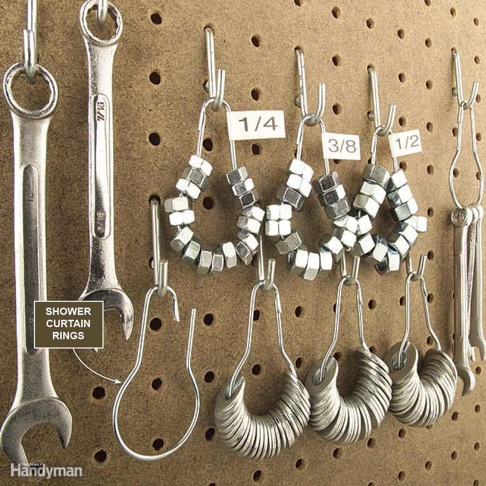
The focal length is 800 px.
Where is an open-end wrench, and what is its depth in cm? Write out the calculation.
Position in the image: (462, 297)
Opposite edges: (459, 208), (463, 393)
Size in pixels = √((463 - 459)² + (393 - 208)²) = 185 px
Actual size ≈ 10.7 cm
Distance = focal length × actual size / size in pixels = 800 × 10.7 / 185 = 46.3 cm
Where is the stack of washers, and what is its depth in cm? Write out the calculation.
Position in the image: (353, 405)
Opposite edges: (319, 433), (384, 362)
Size in pixels = √((384 - 319)² + (433 - 362)²) = 96 px
Actual size ≈ 5.0 cm
Distance = focal length × actual size / size in pixels = 800 × 5.0 / 96 = 41.7 cm
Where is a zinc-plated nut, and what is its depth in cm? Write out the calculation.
Position in the image: (326, 182)
Opposite edges: (313, 189), (338, 176)
Size in pixels = √((338 - 313)² + (189 - 176)²) = 28 px
Actual size ≈ 1.4 cm
Distance = focal length × actual size / size in pixels = 800 × 1.4 / 28 = 40.0 cm
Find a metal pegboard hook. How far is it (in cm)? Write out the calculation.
Position in the image: (212, 78)
Opposite edges: (208, 26), (217, 109)
Size in pixels = √((217 - 208)² + (109 - 26)²) = 83 px
Actual size ≈ 4.0 cm
Distance = focal length × actual size / size in pixels = 800 × 4.0 / 83 = 38.6 cm
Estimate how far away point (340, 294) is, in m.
0.42
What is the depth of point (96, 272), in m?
0.36
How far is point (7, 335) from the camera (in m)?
0.36
